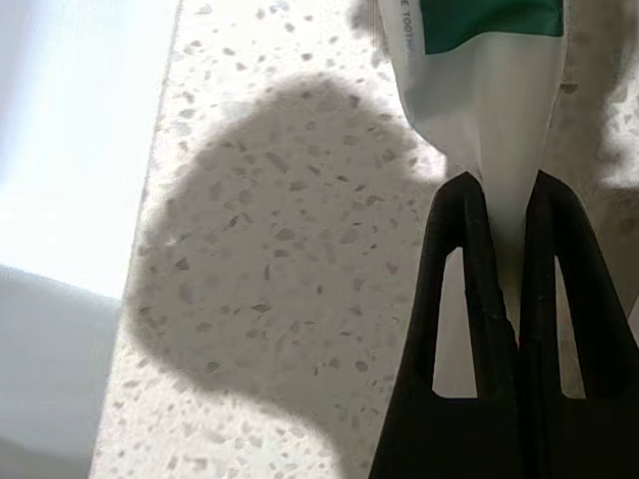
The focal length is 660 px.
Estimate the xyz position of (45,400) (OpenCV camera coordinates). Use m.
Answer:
(-0.096, 0.058, 0.262)

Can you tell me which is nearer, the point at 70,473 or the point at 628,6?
the point at 628,6

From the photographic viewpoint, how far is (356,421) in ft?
0.604

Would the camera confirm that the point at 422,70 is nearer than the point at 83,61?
Yes

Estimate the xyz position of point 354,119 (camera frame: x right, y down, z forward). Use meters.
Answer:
(0.009, -0.029, 0.159)

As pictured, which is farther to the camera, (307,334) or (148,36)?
(148,36)

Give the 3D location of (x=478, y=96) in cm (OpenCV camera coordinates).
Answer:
(2.7, -2.4, 11.0)

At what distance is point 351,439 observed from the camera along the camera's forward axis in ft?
0.611

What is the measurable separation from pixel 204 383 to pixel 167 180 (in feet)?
0.185

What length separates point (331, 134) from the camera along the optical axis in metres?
0.161

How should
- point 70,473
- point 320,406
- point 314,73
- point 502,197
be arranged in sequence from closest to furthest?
point 502,197, point 314,73, point 320,406, point 70,473

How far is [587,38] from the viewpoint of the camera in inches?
5.54

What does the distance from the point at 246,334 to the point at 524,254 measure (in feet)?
0.310

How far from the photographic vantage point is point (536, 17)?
0.101m

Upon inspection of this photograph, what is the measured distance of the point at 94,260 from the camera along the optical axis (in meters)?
0.334

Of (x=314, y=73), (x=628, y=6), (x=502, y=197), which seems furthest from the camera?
(x=314, y=73)

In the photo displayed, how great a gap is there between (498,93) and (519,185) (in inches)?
0.65

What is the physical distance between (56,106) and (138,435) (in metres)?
0.183

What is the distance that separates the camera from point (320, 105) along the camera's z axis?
16.0cm

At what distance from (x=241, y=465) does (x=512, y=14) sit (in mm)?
147

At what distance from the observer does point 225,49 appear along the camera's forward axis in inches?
6.30

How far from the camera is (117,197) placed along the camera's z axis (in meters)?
0.331

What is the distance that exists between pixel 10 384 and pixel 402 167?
18.0 cm
